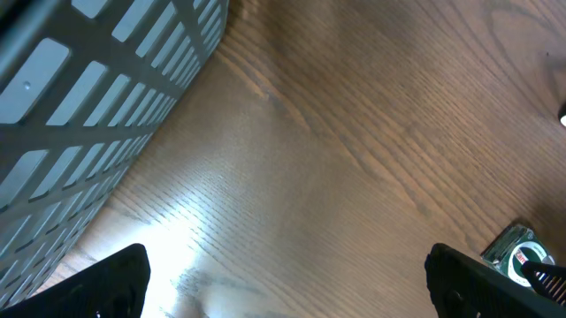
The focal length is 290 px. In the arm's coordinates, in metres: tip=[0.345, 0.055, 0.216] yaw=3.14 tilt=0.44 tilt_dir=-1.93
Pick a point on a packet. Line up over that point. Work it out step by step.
Packet: pixel (517, 254)
Going straight down, the gripper lands at: (251, 180)
Offset right in the image ≈ 0.326 m
Offset up in the image ≈ -0.093 m
Image right, in the arm's axes = (cos(yaw), sin(yaw)) = (cos(3.14), sin(3.14)) = (-1.000, 0.002)
Image up, in the arm's axes = (-sin(yaw), cos(yaw)) = (-0.002, -1.000)
Move = offset right × image right + offset up × image up = 0.326 × (-1.000, 0.002) + (-0.093) × (-0.002, -1.000) = (-0.326, 0.094) m
New position = tip + move = (0.345, 0.055) + (-0.326, 0.094) = (0.019, 0.149) m
Length of the move = √((-0.326)² + 0.094²) = 0.339 m
Lined up before the move (within 0.02 m)? 0.339 ≥ 0.02, so no
